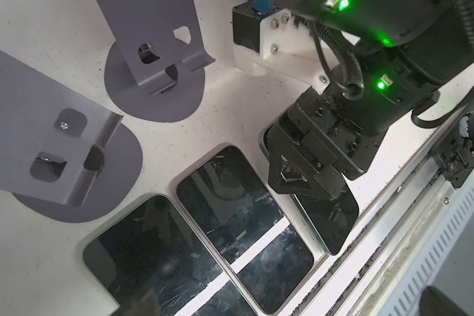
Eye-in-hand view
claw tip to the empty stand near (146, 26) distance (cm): 17
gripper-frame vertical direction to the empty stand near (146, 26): up
